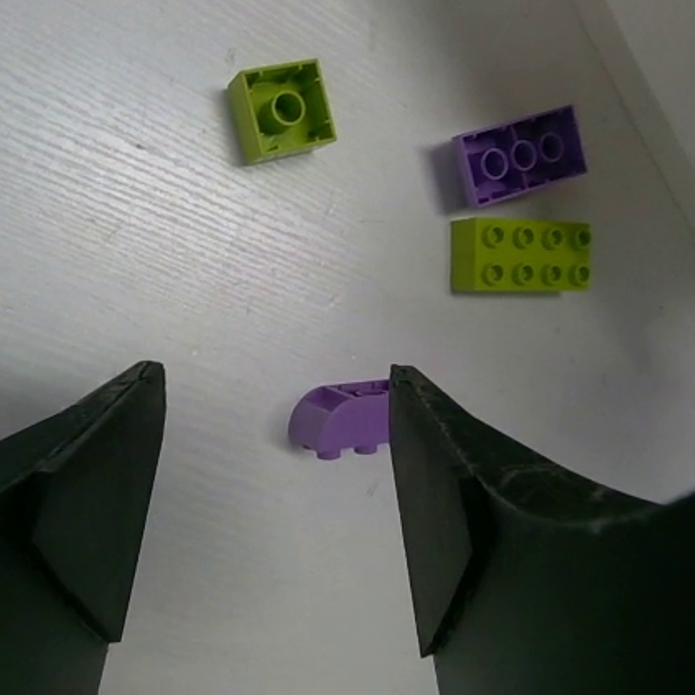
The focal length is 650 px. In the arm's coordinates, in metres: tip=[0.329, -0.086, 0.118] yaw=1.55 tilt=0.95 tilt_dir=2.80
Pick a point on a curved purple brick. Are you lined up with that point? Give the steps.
Curved purple brick: at (343, 415)
Going straight down, the gripper lands at: (173, 349)
Gap right in the image ≈ 0.057 m
Gap up in the image ≈ -0.025 m
Image right, in the arm's axes = (cos(yaw), sin(yaw)) = (cos(1.55), sin(1.55)) = (0.021, 1.000)
Image up, in the arm's axes = (-sin(yaw), cos(yaw)) = (-1.000, 0.021)
Move = gap right × image right + gap up × image up = 0.057 × (0.021, 1.000) + (-0.025) × (-1.000, 0.021) = (0.026, 0.056) m
New position = tip + move = (0.329, -0.086) + (0.026, 0.056) = (0.355, -0.030) m
Distance to move = √(0.026² + 0.056²) = 0.062 m
Lined up (within 0.02 m)? 0.062 ≥ 0.02, so no
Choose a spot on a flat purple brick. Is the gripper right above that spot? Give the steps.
Flat purple brick: at (521, 155)
Going straight down, the gripper lands at: (173, 349)
Gap right in the image ≈ 0.149 m
Gap up in the image ≈ 0.083 m
Image right, in the arm's axes = (cos(yaw), sin(yaw)) = (cos(1.55), sin(1.55)) = (0.021, 1.000)
Image up, in the arm's axes = (-sin(yaw), cos(yaw)) = (-1.000, 0.021)
Move = gap right × image right + gap up × image up = 0.149 × (0.021, 1.000) + 0.083 × (-1.000, 0.021) = (-0.080, 0.151) m
New position = tip + move = (0.329, -0.086) + (-0.080, 0.151) = (0.249, 0.065) m
Distance to move = √((-0.080)² + 0.151²) = 0.171 m
Lined up (within 0.02 m)? 0.171 ≥ 0.02, so no
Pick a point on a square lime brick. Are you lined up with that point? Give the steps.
Square lime brick: at (284, 111)
Going straight down, the gripper lands at: (173, 349)
Gap right in the image ≈ 0.039 m
Gap up in the image ≈ 0.092 m
Image right, in the arm's axes = (cos(yaw), sin(yaw)) = (cos(1.55), sin(1.55)) = (0.021, 1.000)
Image up, in the arm's axes = (-sin(yaw), cos(yaw)) = (-1.000, 0.021)
Move = gap right × image right + gap up × image up = 0.039 × (0.021, 1.000) + 0.092 × (-1.000, 0.021) = (-0.091, 0.041) m
New position = tip + move = (0.329, -0.086) + (-0.091, 0.041) = (0.238, -0.045) m
Distance to move = √((-0.091)² + 0.041²) = 0.100 m
Lined up (within 0.02 m)? 0.100 ≥ 0.02, so no
